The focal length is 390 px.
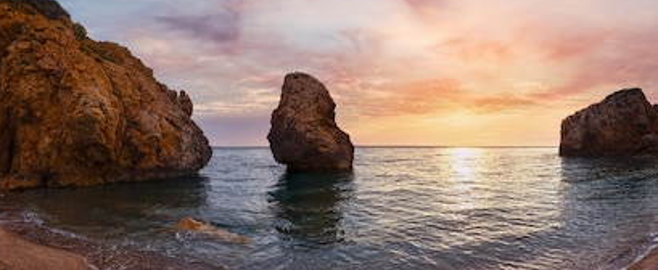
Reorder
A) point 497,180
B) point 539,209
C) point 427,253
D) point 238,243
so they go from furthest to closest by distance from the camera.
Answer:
1. point 497,180
2. point 539,209
3. point 238,243
4. point 427,253

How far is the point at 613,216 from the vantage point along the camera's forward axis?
1896 cm

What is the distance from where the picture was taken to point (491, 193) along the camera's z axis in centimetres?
3101

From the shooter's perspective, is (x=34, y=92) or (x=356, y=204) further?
(x=34, y=92)

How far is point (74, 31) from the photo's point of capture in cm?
5052

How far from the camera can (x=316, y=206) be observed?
2648cm

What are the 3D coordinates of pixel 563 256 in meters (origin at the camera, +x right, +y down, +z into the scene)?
(8.42, 4.36, 12.83)

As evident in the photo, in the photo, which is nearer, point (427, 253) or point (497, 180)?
point (427, 253)

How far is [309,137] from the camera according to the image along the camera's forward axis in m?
51.1

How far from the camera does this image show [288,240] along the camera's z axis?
17.3 meters

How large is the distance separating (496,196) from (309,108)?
29.0m

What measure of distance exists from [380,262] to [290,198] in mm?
18027

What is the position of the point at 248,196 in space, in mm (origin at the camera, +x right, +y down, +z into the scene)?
(-6192, 5068, 32933)

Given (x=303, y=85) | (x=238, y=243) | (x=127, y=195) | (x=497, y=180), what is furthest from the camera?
(x=303, y=85)

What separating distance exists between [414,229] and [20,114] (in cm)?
3669

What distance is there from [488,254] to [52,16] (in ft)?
170

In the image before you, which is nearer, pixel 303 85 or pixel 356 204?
pixel 356 204

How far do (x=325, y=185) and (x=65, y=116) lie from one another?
2343cm

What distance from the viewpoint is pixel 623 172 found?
4353cm

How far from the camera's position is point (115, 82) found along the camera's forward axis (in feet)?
145

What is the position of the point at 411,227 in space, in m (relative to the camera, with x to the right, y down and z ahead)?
(4.14, 4.58, 18.84)

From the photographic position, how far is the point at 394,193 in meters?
32.5

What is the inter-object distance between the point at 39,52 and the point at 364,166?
46394 mm
